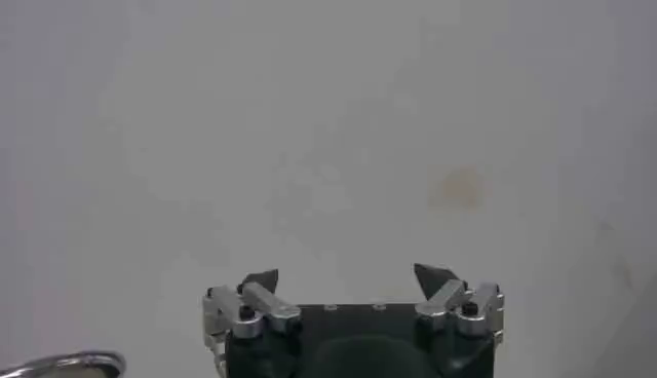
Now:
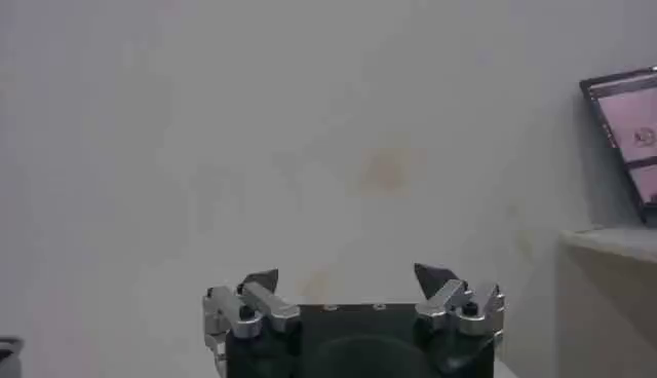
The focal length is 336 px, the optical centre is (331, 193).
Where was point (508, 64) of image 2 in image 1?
[601, 66]
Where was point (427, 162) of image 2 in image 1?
[505, 177]
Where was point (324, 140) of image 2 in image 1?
[394, 155]
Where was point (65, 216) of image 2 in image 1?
[148, 231]
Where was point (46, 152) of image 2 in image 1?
[132, 172]
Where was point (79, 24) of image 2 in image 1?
[161, 51]
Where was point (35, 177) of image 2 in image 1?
[123, 195]
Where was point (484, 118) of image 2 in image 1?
[571, 128]
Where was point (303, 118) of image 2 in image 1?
[372, 134]
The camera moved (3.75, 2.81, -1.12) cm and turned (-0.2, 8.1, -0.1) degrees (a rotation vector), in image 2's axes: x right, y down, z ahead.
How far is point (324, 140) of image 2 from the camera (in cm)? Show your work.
In image 1: (394, 155)
Lens distortion: small
Without the rotation = (394, 155) rotated by (0.2, -8.1, 0.1) degrees = (346, 155)
Parallax in x = 346 - 324 = 22 px
Pixels from centre = 346 - 331 = 15 px
Depth = (focal length * move right - pixels from centre * move ahead) / parallax = (336 * 3.75 - 15 * (-1.12)) / 22 = (1260 - (-16.8)) / 22 = 1276.8 / 22 = 58.0 cm
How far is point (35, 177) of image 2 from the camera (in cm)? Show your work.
In image 1: (123, 195)
Lens distortion: small
Without the rotation = (123, 195) rotated by (0.2, -8.1, 0.1) degrees = (50, 194)
Parallax in y = 194 - 177 = 17 px
Pixels from centre = 194 - 193 = 1 px
Depth = (focal length * move down - pixels from centre * move ahead) / parallax = (336 * 2.81 - 1 * (-1.12)) / 17 = (944.16 - (-1.12)) / 17 = 945.28 / 17 = 55.6 cm
